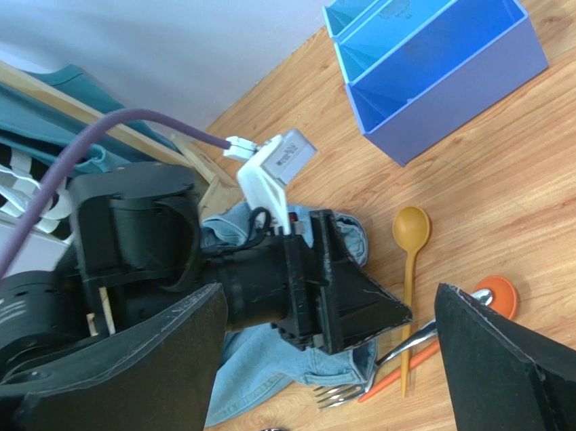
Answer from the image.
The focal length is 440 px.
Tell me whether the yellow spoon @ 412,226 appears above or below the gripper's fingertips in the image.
The yellow spoon @ 412,226 appears above the gripper's fingertips in the image.
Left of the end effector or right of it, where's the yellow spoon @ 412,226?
Right.
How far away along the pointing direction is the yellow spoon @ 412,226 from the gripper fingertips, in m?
About 0.199 metres, forward only.
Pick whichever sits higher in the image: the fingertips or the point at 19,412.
The fingertips are higher in the image.
